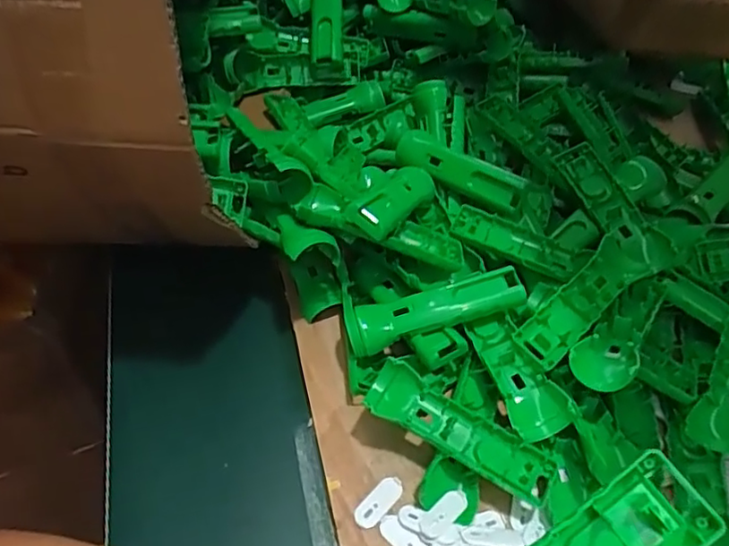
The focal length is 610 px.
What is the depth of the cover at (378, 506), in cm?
50.8
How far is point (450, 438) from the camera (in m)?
0.494
